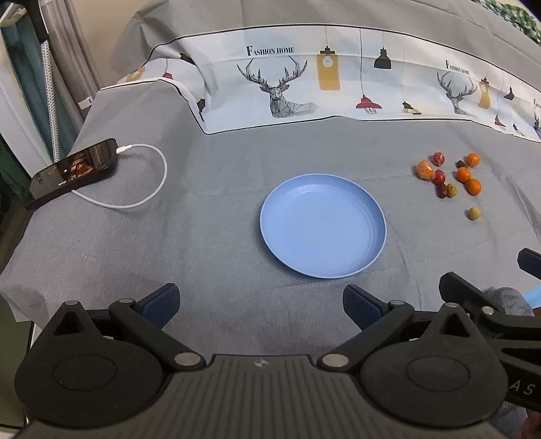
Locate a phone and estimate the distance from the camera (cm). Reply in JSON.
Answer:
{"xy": [74, 172], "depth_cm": 26.5}

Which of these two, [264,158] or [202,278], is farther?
[264,158]

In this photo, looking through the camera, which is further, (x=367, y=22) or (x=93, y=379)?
(x=367, y=22)

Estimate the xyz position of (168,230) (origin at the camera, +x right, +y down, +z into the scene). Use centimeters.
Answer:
(-13.9, 0.8, 35.1)

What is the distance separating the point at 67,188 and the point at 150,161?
13.1cm

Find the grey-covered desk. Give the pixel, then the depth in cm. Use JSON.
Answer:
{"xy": [219, 175], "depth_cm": 47.8}

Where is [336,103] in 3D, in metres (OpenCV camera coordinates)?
(0.197, -0.328, 0.606)

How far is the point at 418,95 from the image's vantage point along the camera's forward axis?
0.59 m

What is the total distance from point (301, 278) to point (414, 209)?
0.25 meters

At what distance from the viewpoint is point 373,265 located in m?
0.35

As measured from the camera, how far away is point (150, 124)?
0.37 meters

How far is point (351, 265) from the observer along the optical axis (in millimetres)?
351

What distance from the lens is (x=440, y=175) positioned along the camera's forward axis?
1.380 ft

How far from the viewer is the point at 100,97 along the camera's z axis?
0.41m

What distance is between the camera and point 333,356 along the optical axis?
0.201 ft

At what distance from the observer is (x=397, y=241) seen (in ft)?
1.21

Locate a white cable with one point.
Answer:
[155, 192]

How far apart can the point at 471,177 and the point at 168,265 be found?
0.66 metres

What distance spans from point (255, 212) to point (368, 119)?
408 mm

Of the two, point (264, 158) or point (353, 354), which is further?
point (264, 158)
